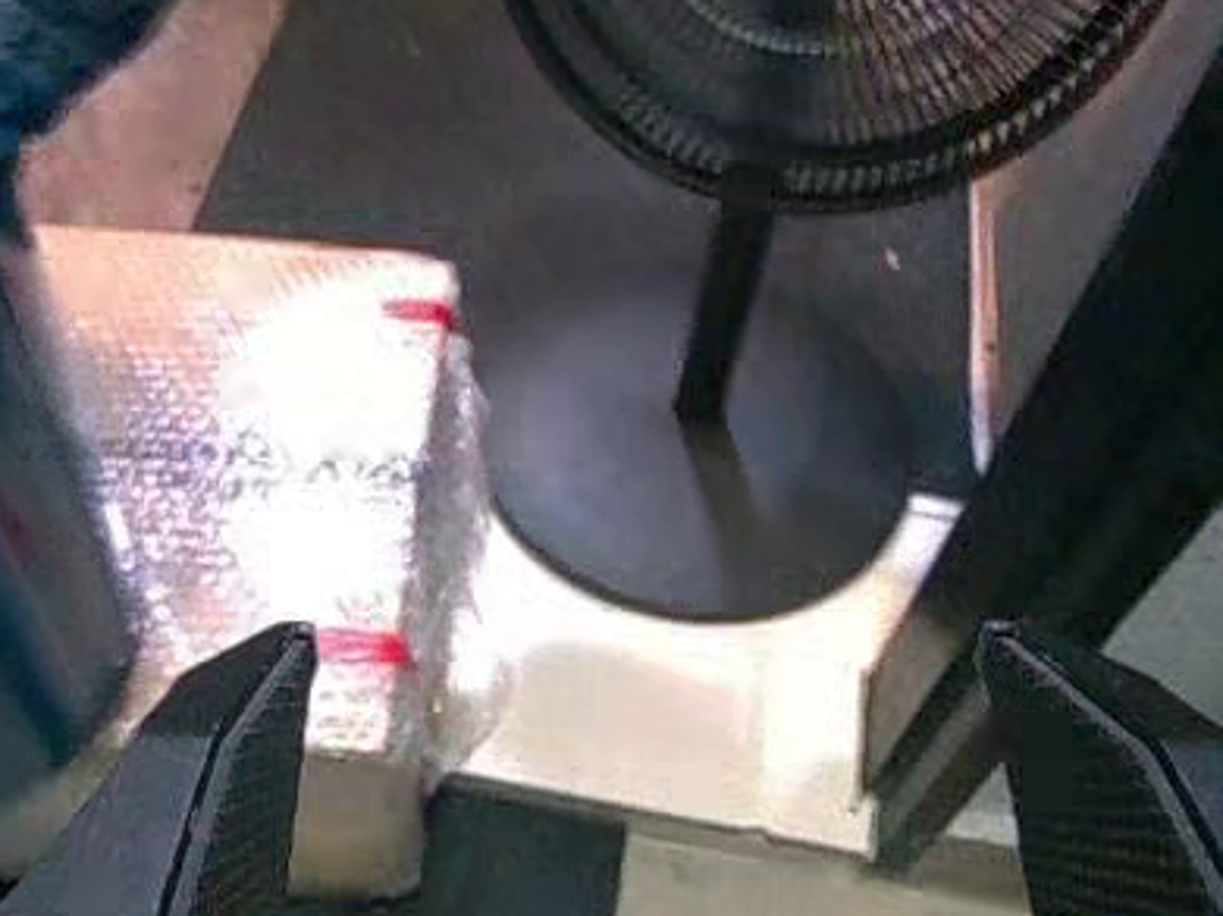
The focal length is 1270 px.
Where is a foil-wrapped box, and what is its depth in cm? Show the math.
Pixel: (274, 399)
Edge pixels: (232, 240), (350, 891)
Span in pixels = √((350 - 232)² + (891 - 240)²) = 662 px
Actual span ≈ 37.4 cm
Depth = focal length × actual span / span in pixels = 1270 × 37.4 / 662 = 71.7 cm
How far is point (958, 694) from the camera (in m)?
0.64
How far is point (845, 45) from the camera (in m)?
0.57
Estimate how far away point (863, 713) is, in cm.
78.9
